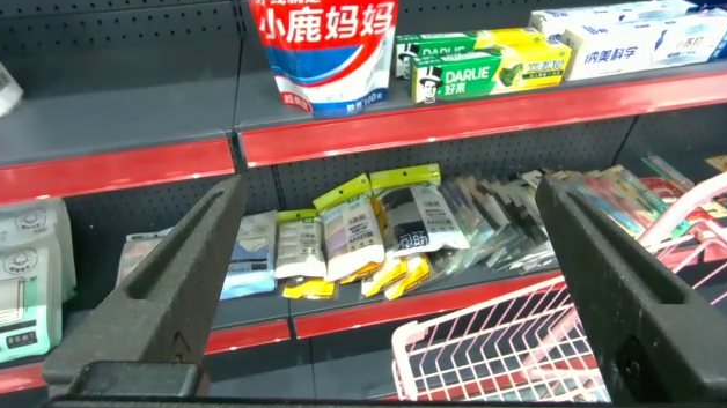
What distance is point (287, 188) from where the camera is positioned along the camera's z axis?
87.8 cm

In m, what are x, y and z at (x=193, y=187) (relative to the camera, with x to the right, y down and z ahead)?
(-0.375, -0.036, 0.842)

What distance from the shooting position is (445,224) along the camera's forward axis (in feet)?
2.53

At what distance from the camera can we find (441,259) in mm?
768

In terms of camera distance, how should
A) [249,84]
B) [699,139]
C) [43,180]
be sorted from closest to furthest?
[43,180] < [249,84] < [699,139]

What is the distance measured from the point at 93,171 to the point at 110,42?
0.32 metres

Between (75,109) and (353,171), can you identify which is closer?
(75,109)

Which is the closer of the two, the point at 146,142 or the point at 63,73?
the point at 146,142

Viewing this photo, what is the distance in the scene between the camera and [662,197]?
40.53 inches

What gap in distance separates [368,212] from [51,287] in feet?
2.01

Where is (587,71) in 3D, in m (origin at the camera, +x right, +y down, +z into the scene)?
(0.281, -0.168, 0.484)

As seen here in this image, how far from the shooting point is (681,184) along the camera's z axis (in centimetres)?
104.0

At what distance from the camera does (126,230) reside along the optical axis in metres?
0.88

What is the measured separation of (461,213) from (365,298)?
29.2 cm

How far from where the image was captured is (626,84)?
49.4 centimetres

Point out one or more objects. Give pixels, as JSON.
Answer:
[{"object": "pink wire cart", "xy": [499, 340]}]

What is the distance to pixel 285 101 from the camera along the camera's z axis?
446 millimetres

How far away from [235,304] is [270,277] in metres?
0.08
